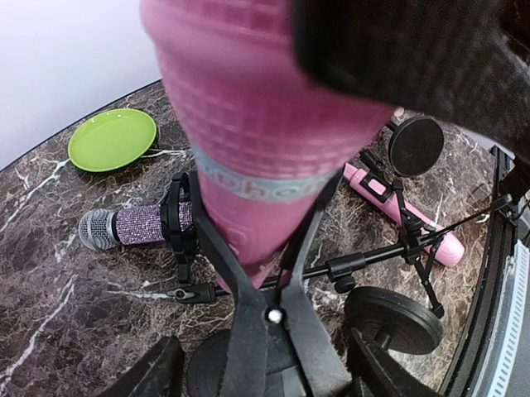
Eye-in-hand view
Q: From the camera's view, is it false that the pink handle @ <451, 250> is to the right of the gripper?
A: No
Q: If I push the green plate @ <113, 138> from its right side, will it move toward the centre or away from the centre of the photo?
A: Away from the centre
Q: Would turning the camera to the left make the pink handle @ <451, 250> drift toward the edge of the frame?
A: Yes
